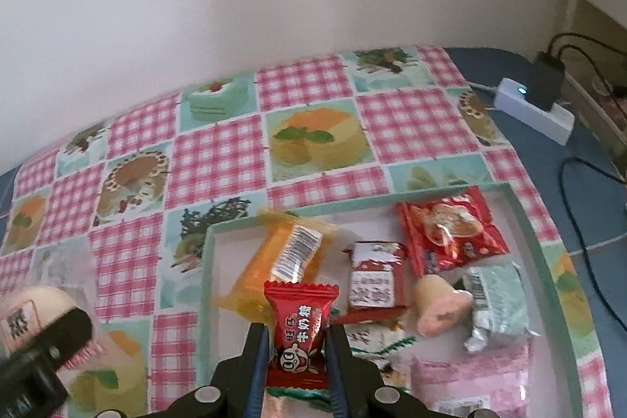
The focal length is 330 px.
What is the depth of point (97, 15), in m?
0.332
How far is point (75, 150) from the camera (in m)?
0.438
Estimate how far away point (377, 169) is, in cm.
32.4
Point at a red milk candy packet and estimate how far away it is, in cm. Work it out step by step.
Position in the image: (300, 307)
Edges: (295, 387), (301, 283)
Size in the image = √((301 − 295)² + (387 − 283)²) = 104 px
Physical size ≈ 3.9 cm
Distance from the camera = focal length × physical size / size in the image = 330 × 3.9 / 104 = 12.4 cm
